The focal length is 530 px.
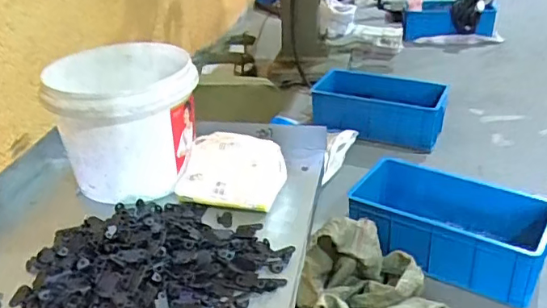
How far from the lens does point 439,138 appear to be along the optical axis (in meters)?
2.656

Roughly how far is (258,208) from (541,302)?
134.9 cm

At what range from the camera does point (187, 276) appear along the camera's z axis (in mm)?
534

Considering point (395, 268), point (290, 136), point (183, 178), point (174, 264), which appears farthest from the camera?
point (395, 268)

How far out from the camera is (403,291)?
143.1cm

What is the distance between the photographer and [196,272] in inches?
21.28

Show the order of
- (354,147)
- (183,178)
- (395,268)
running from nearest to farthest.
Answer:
1. (183,178)
2. (395,268)
3. (354,147)

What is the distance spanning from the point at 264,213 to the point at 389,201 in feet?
4.002

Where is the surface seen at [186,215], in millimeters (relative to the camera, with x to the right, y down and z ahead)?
(-103, 73, 629)

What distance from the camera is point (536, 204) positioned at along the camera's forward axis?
1.735 meters

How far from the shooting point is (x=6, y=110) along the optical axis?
6.271ft

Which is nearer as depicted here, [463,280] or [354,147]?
[463,280]

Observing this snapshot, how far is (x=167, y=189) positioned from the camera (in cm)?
68.7

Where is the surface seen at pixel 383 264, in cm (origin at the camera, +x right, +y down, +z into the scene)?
(31.9, 32.0, 154.9)

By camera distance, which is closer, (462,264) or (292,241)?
(292,241)

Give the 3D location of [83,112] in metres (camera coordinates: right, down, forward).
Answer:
(-0.215, -0.047, 0.604)

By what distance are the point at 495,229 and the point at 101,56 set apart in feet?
5.122

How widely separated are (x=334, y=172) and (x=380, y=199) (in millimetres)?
381

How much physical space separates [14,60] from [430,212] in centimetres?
155.7

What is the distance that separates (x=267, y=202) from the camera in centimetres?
64.5

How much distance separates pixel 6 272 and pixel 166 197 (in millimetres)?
196

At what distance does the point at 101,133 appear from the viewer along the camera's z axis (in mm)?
619

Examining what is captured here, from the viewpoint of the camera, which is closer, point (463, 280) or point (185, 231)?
point (185, 231)
